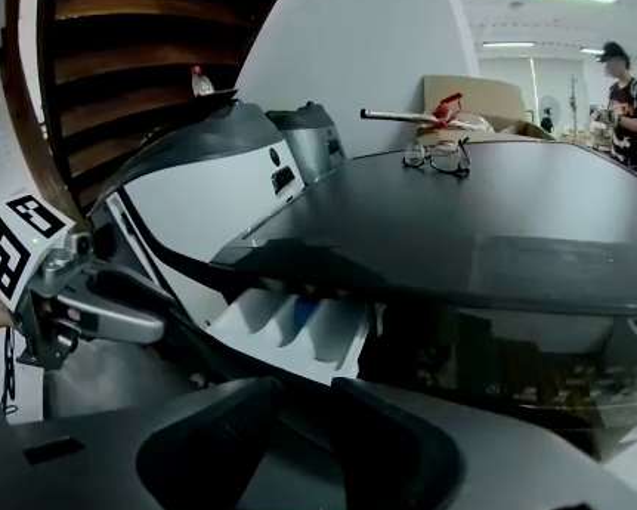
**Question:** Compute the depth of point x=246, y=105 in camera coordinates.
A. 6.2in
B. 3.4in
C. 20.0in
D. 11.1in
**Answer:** C

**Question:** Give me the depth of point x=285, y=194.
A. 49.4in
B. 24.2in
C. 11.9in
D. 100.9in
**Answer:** B

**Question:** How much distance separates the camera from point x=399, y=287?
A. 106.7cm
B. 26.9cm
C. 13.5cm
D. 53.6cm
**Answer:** C

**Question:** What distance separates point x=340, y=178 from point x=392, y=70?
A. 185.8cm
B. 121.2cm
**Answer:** B

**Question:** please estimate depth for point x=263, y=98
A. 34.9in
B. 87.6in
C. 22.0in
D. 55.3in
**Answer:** D

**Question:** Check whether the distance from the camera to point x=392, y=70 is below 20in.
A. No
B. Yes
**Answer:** A

